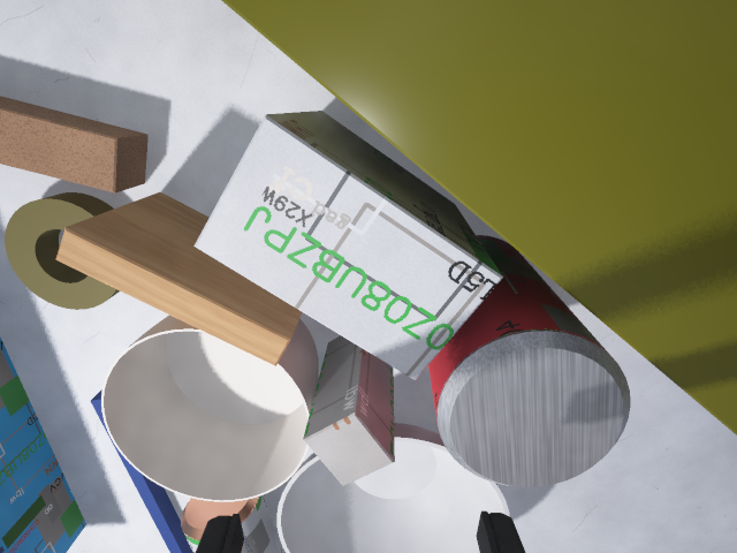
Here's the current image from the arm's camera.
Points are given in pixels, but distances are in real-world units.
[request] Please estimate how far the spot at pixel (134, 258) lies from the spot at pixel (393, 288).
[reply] Approx. 11.3 cm.
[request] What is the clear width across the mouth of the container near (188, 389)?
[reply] Approx. 10.8 cm.
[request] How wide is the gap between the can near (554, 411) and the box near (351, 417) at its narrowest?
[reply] Approx. 3.4 cm.
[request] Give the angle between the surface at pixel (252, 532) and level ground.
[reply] Approx. 59 degrees.
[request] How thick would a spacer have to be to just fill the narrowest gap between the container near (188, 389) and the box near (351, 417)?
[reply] Approx. 0.3 cm.
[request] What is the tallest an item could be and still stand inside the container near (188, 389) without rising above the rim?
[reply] Approx. 5.9 cm.
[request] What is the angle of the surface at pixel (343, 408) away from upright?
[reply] Approx. 0 degrees.
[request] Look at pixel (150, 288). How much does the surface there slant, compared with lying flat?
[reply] Approx. 0 degrees.
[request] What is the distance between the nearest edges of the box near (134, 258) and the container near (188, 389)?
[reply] Approx. 0.7 cm.
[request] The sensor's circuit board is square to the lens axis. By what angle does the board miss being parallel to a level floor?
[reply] Approx. 21 degrees.
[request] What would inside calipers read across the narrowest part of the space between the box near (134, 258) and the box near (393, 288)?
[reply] Approx. 3.2 cm.
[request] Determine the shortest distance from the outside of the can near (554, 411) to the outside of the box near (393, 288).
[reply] Approx. 0.7 cm.
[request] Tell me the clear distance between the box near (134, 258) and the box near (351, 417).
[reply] Approx. 3.4 cm.
